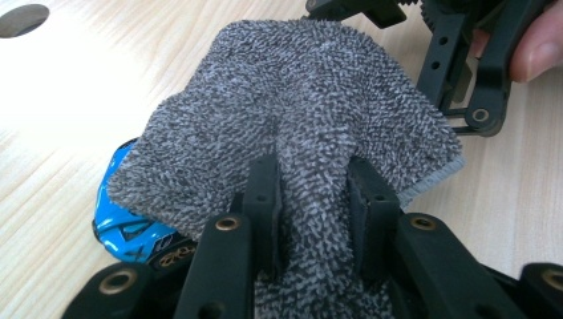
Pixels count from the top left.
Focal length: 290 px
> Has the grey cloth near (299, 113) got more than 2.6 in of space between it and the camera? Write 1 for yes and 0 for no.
1
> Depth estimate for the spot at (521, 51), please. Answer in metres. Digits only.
0.106
